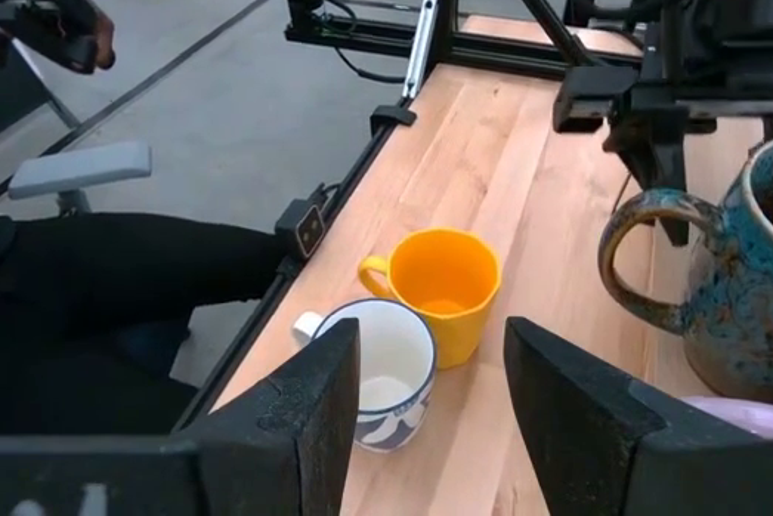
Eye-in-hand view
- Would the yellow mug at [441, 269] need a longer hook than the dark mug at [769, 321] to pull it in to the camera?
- yes
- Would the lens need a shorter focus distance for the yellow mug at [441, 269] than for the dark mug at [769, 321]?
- no
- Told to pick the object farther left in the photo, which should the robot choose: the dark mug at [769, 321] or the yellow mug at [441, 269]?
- the yellow mug
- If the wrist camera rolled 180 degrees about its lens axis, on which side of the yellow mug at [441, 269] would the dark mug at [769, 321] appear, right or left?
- left
